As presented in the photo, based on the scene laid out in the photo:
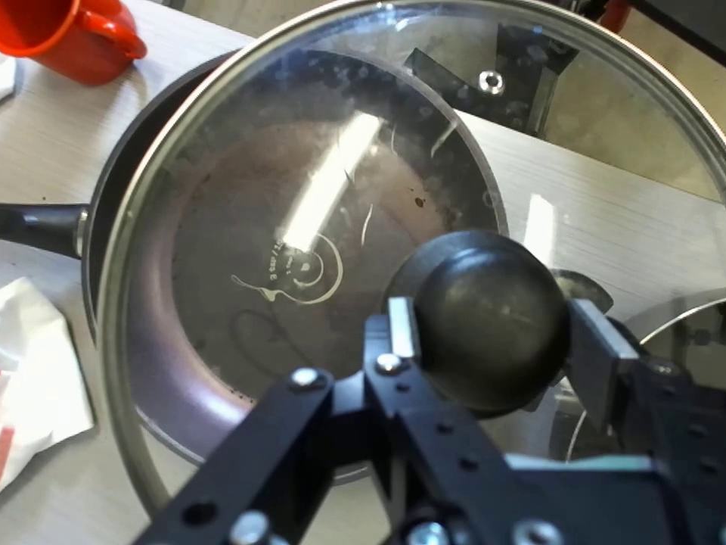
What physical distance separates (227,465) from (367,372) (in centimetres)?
4.0

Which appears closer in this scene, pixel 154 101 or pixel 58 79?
pixel 154 101

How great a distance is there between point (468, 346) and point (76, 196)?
456mm

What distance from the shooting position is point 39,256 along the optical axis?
50.0 cm

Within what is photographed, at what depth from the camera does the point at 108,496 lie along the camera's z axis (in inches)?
18.90

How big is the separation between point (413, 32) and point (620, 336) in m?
0.134

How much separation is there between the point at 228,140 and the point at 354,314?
0.080m

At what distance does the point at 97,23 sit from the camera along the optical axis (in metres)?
0.424

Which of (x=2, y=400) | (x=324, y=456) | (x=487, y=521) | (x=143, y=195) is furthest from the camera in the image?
(x=2, y=400)

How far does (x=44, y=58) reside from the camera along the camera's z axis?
435 millimetres

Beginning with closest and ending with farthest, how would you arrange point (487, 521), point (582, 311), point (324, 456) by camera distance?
point (487, 521) → point (324, 456) → point (582, 311)

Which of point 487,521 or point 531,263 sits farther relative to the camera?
point 531,263

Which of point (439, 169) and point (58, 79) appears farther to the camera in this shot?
point (58, 79)

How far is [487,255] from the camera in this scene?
160mm

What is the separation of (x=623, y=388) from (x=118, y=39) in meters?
0.450

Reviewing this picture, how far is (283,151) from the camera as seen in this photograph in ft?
0.696

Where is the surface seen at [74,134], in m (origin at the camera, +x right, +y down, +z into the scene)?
(-0.255, -0.122, 0.504)

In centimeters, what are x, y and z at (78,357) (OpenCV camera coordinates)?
(-24.2, 7.3, 48.4)

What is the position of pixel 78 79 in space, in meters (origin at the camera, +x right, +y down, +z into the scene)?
(-0.245, -0.166, 0.490)

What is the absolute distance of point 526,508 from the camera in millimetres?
75

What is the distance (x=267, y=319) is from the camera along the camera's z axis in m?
0.216

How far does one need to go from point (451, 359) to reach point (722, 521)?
8.3 centimetres

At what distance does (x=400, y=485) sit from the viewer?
4.17 inches
